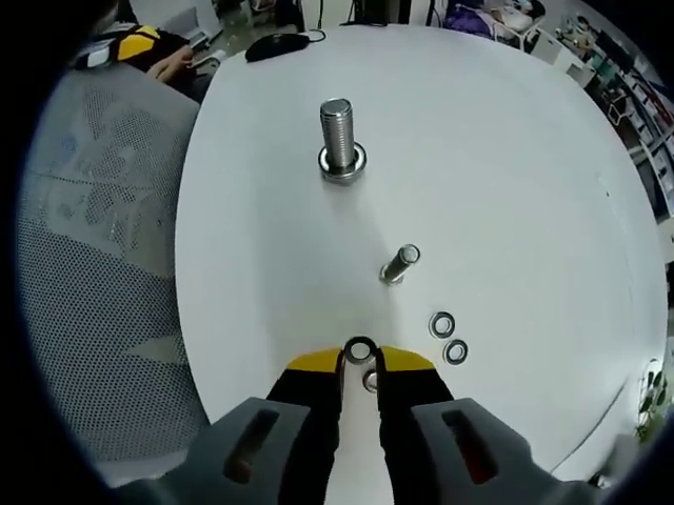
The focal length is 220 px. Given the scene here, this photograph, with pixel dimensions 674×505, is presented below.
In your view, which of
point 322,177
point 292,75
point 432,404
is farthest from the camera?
point 292,75

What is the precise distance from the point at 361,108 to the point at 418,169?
0.092 metres

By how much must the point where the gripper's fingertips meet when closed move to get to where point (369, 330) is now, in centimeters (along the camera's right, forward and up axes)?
(0.1, 1.5, 0.3)

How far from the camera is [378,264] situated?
0.153m

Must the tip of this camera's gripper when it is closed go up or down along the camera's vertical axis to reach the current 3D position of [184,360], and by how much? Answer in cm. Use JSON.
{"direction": "down", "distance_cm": 4.9}

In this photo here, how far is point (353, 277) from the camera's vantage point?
0.499 ft

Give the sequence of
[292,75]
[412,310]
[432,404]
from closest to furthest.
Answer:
[432,404], [412,310], [292,75]

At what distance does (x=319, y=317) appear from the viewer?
14.6 cm

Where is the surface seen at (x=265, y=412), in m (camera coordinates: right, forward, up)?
(-0.026, 0.051, -0.049)

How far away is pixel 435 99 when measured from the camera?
0.197 metres

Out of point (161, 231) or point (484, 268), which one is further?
point (161, 231)

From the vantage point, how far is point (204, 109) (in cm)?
21.9

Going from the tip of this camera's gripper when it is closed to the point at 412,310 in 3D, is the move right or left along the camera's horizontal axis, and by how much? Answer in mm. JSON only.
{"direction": "right", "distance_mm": 31}

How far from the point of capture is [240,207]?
0.170 metres

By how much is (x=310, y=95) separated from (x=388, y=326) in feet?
0.811

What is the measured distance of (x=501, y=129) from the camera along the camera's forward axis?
0.186 m

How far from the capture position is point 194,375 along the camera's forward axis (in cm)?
13.5

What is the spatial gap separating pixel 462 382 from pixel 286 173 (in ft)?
0.718

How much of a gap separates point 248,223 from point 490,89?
1.173ft

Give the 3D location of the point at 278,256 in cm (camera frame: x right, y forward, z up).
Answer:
(-5.3, 15.8, -0.3)

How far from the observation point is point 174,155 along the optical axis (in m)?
0.204

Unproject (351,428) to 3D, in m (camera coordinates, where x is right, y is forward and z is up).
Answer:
(0.001, 0.124, -0.128)

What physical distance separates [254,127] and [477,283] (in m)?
0.257

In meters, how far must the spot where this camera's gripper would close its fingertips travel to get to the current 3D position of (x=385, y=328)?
0.020

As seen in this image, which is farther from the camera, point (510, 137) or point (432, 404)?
point (510, 137)

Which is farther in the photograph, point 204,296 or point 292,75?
point 292,75

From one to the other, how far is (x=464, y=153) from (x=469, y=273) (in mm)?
115
